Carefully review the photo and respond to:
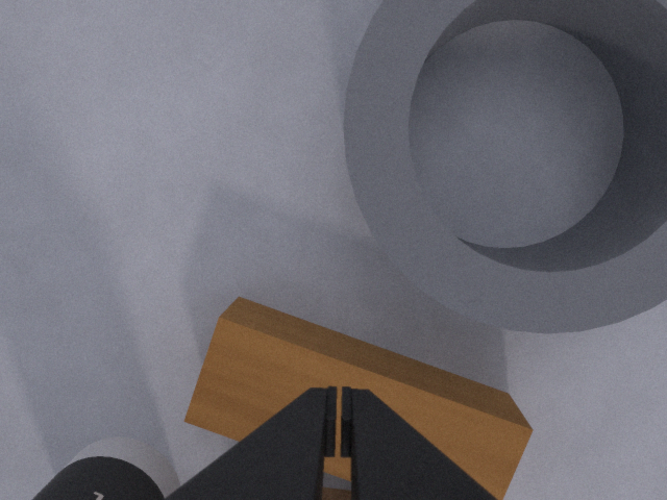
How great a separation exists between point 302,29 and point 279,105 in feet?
0.086

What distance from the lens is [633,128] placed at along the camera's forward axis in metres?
0.187

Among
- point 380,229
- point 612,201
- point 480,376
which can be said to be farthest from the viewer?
point 480,376

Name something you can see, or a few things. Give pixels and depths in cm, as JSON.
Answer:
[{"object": "block", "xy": [312, 354], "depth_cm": 17.8}]

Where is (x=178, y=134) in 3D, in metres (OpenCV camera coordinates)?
(-0.054, -0.040, 0.200)

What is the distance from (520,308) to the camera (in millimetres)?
155

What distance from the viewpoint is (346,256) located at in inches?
8.01

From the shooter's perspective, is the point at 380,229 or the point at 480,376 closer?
the point at 380,229

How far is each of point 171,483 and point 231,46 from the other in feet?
0.517

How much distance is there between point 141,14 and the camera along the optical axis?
0.195 m

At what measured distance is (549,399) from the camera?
0.680 feet

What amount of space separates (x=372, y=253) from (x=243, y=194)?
1.96 inches

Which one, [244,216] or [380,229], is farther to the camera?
[244,216]

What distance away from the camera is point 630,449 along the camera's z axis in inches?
8.21

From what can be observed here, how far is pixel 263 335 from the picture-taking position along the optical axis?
17.8cm

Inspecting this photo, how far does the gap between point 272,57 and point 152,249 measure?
0.260ft

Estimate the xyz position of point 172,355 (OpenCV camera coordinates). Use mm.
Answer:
(-59, 39, 211)

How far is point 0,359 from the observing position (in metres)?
0.215
